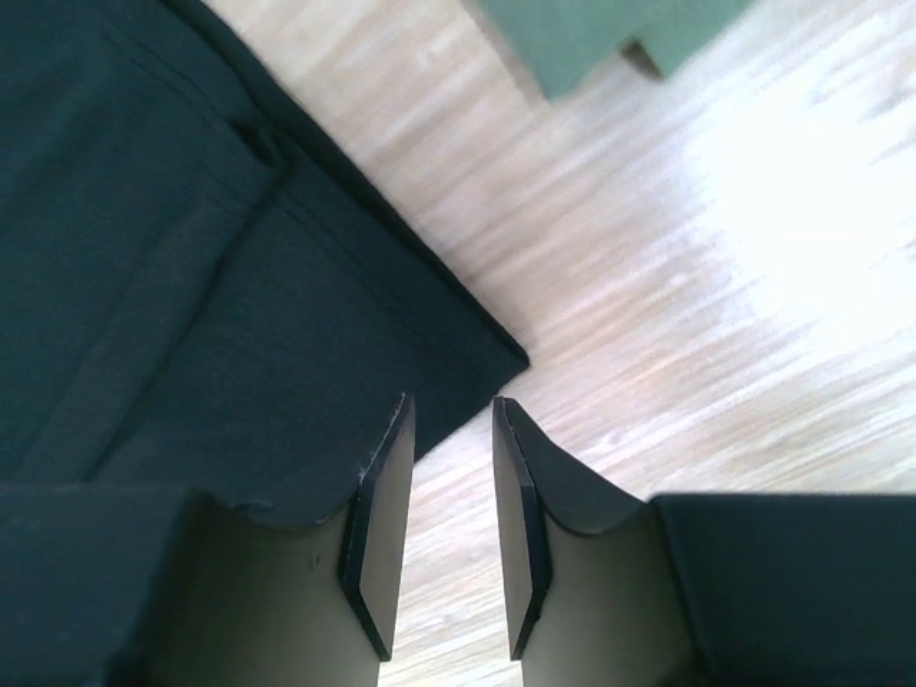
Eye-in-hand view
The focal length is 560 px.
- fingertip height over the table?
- ~46 mm
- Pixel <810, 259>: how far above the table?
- ~0 mm
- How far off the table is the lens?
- ~178 mm
